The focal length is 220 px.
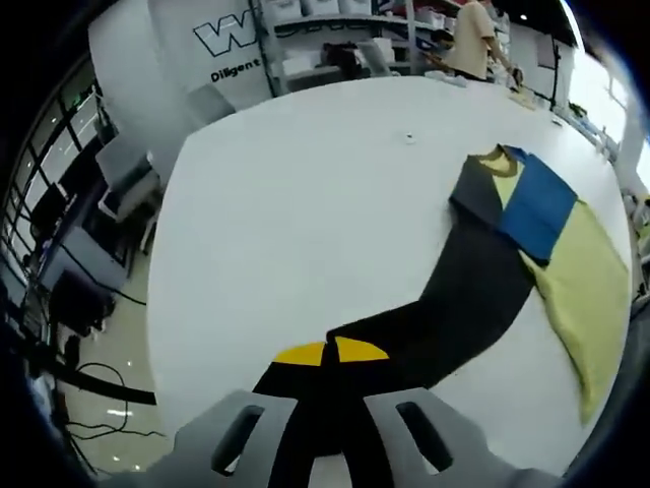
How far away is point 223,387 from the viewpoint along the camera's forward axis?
14.0 cm

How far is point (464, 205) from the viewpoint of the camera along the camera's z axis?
0.213 m

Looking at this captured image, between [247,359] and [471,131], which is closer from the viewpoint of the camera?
[247,359]

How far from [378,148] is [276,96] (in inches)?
87.92

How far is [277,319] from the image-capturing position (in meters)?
0.176

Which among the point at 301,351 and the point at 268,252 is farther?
the point at 268,252

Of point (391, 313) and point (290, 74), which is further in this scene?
point (290, 74)

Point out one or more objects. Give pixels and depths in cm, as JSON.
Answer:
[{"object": "dark sleeve", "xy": [462, 305], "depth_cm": 15.4}, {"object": "white table", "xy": [295, 193], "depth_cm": 27.6}]

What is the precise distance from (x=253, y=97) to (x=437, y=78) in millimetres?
1860

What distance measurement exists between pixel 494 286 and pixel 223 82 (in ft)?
8.269

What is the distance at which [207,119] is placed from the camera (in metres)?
1.176

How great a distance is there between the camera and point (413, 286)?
178 millimetres

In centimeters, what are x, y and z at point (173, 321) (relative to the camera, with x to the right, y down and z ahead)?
(-17.4, 8.6, 18.2)

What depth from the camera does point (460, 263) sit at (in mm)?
178

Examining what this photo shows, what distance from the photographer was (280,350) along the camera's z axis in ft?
0.522

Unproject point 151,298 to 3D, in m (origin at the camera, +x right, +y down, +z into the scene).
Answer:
(-0.232, 0.071, 0.203)

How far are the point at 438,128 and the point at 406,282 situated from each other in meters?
0.363

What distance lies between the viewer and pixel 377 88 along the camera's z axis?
1.965ft
